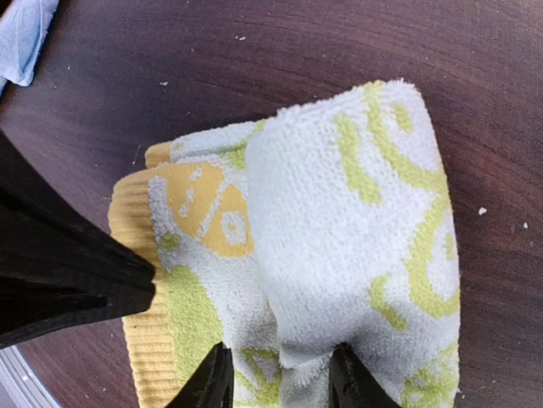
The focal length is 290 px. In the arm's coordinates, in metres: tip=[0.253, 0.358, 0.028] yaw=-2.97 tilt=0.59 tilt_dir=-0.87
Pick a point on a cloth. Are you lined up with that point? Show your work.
Cloth: at (294, 229)
Where the gripper would land: (280, 356)
Error right in the picture ≈ 0.014 m
Error up in the picture ≈ 0.046 m
Picture right, in the arm's axes = (cos(yaw), sin(yaw)) = (cos(-2.97), sin(-2.97)) = (-0.985, -0.171)
Picture up, in the arm's axes = (-sin(yaw), cos(yaw)) = (0.171, -0.985)
Move = error right × picture right + error up × picture up = 0.014 × (-0.985, -0.171) + 0.046 × (0.171, -0.985) = (-0.006, -0.048) m
Goal = tip + move = (0.253, 0.358) + (-0.006, -0.048) = (0.247, 0.310) m
Length of the move = √((-0.006)² + (-0.048)²) = 0.048 m
Lined up (within 0.02 m)? 0.048 ≥ 0.02, so no
